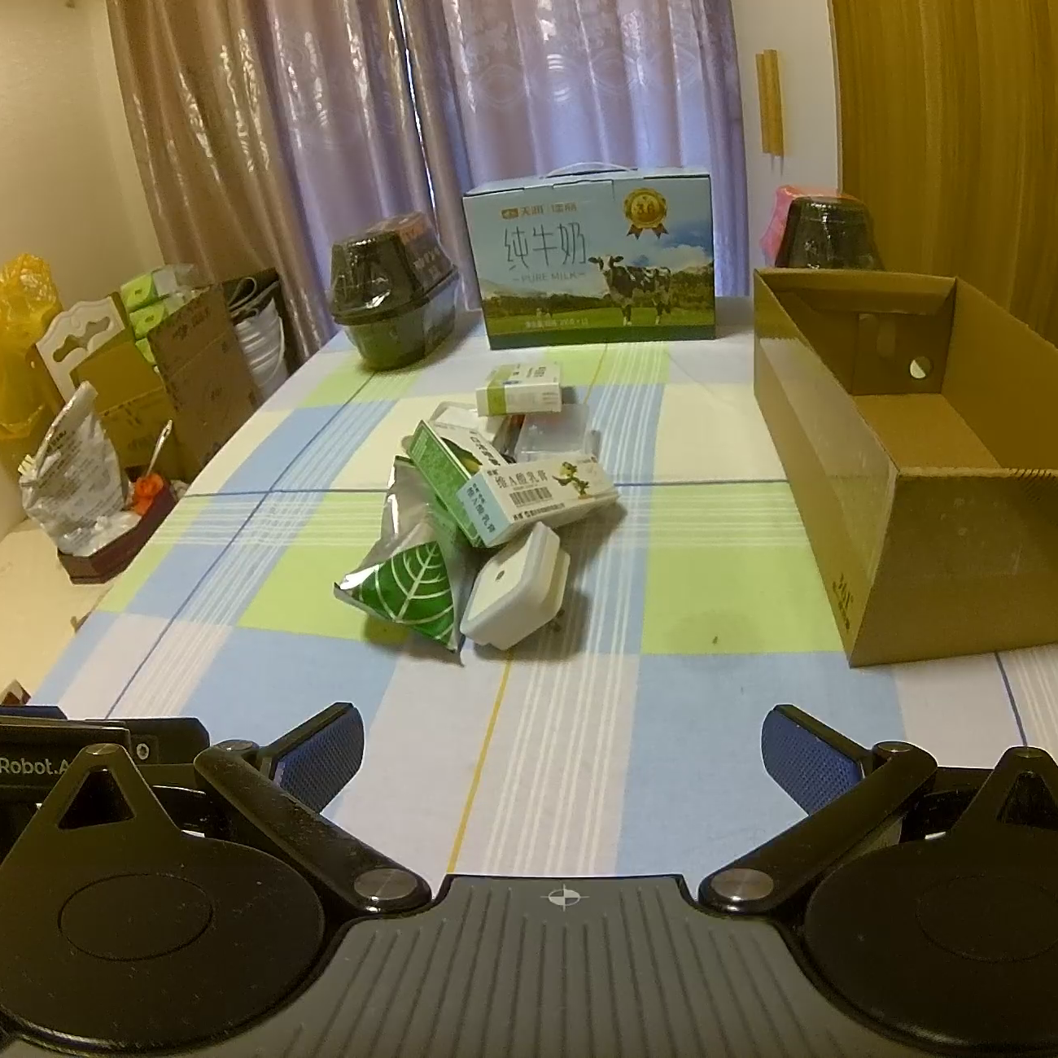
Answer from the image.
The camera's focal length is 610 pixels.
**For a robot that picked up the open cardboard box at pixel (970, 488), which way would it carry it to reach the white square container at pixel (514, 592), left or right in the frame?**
left

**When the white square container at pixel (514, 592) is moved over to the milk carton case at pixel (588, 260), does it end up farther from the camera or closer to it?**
farther

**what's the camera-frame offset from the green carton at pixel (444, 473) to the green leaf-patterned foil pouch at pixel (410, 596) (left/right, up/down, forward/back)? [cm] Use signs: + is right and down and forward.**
(-1.0, 8.3, -5.6)

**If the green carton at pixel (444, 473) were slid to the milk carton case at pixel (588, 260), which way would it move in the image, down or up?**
up

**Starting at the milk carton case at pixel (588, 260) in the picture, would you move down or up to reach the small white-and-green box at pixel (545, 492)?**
down

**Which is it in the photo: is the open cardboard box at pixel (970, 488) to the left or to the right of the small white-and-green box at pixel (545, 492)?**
right

